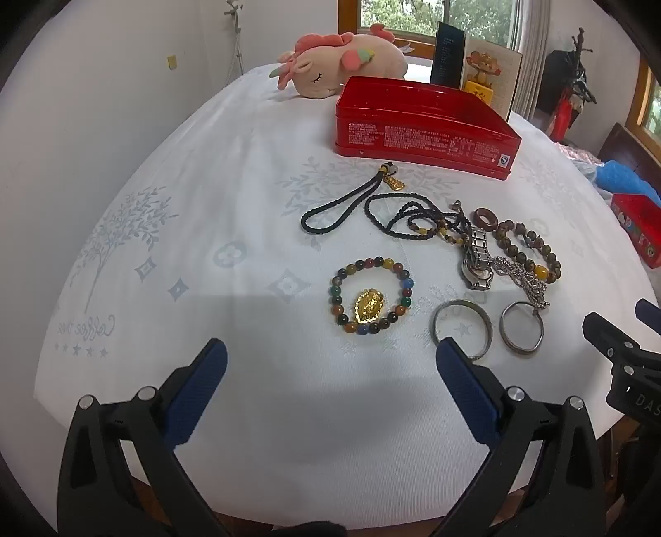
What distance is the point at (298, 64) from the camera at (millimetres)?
About 370 millimetres.
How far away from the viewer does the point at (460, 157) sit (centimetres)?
About 26.9 centimetres.
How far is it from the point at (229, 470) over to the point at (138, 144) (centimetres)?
About 136.8 centimetres.
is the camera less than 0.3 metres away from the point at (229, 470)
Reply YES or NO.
YES.
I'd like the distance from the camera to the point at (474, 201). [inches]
About 9.8 inches.
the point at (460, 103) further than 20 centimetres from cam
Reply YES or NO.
YES.
